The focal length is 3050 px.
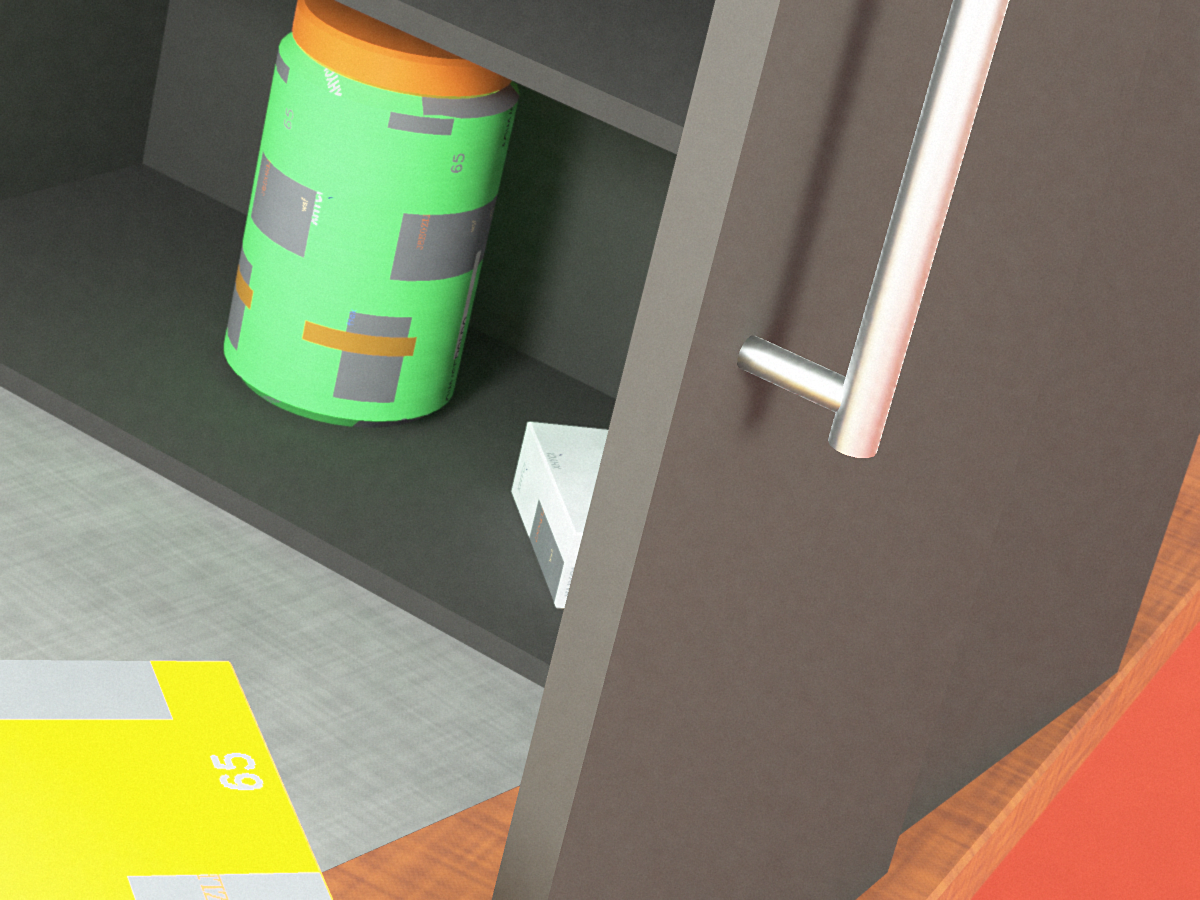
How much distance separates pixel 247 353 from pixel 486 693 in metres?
0.20

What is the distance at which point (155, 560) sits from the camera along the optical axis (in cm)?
101.6

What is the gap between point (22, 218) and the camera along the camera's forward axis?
3.994 feet

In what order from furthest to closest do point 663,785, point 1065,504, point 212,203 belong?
point 212,203 → point 1065,504 → point 663,785

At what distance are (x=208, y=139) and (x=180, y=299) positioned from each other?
0.376 ft

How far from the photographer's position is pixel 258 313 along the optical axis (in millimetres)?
1105

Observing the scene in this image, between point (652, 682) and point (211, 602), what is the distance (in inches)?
12.88

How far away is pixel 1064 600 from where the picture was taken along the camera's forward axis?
1006 millimetres

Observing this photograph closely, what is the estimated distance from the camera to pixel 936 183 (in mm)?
629

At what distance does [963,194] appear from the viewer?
74.6 centimetres

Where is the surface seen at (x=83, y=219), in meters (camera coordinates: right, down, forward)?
(-0.209, -0.093, 1.230)

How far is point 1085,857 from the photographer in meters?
2.53

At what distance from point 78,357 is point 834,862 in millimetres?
381

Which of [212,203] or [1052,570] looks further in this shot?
[212,203]

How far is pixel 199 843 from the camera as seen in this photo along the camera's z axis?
22.30 inches

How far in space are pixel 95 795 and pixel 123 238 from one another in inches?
26.50

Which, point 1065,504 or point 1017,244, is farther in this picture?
point 1065,504

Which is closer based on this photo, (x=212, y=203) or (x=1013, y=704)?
(x=1013, y=704)

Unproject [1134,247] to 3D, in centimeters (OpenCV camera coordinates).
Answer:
(16.0, -6.1, 91.3)

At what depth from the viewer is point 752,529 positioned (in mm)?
718

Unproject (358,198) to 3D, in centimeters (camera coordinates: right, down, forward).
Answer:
(-8.5, -8.8, 107.0)

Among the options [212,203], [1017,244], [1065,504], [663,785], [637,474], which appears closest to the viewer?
[637,474]

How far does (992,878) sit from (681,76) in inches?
63.56
